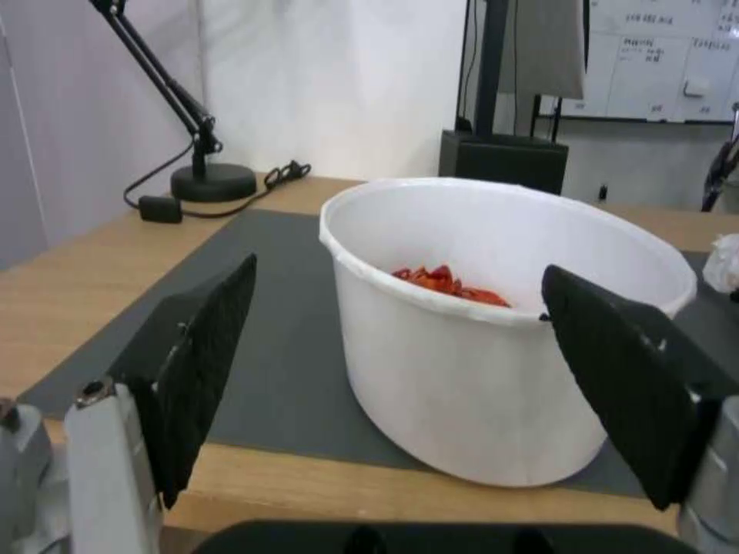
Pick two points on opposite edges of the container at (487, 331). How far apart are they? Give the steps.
Actual size ≈ 22.1 cm
Endpoints: (451, 473), (524, 188)
Size in pixels = √((524 − 451)² + (473 − 188)²) = 294 px
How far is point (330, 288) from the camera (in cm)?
39.7
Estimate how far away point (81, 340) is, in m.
0.29
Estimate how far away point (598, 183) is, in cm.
276.5
